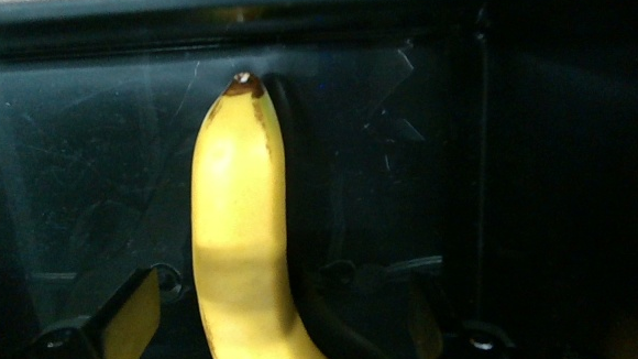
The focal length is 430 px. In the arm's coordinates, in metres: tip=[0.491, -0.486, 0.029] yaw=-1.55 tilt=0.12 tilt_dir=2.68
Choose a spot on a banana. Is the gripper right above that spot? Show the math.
Banana: at (237, 226)
Where the gripper would land: (283, 292)
Offset right in the picture ≈ -0.014 m
Offset up in the picture ≈ 0.031 m
Picture right, in the arm's axes = (cos(yaw), sin(yaw)) = (cos(-1.55), sin(-1.55)) = (0.021, -1.000)
Picture up, in the arm's axes = (-sin(yaw), cos(yaw)) = (1.000, 0.021)
Move = offset right · picture right + offset up · picture up = -0.014 · (0.021, -1.000) + 0.031 · (1.000, 0.021) = (0.031, 0.015) m
Goal = tip + move = (0.491, -0.486) + (0.031, 0.015) = (0.522, -0.471) m
Distance to move = √(0.031² + 0.015²) = 0.034 m
Lined up (within 0.02 m)? 0.034 ≥ 0.02, so no
